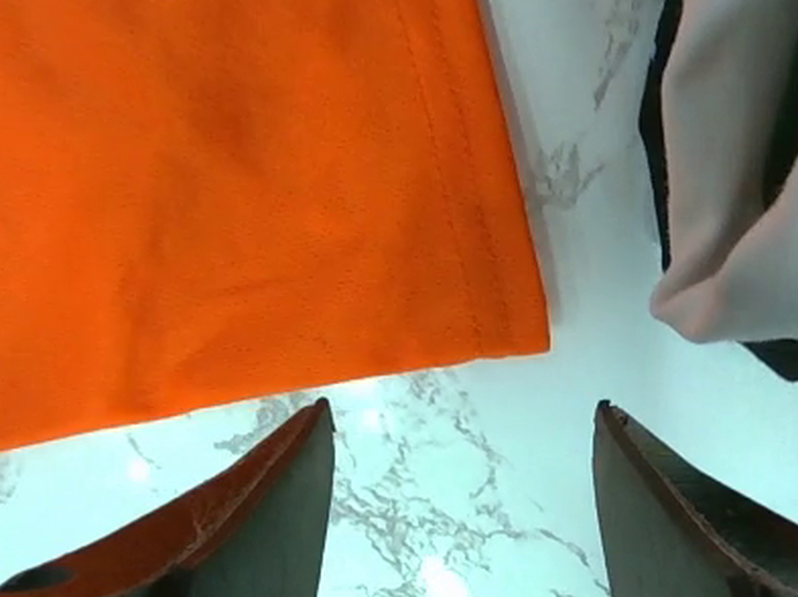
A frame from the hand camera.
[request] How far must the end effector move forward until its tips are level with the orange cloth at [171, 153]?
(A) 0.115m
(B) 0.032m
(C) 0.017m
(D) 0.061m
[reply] D
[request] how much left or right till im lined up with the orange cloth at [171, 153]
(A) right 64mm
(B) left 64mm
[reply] B
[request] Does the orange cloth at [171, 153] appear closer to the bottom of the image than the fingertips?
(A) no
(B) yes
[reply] A
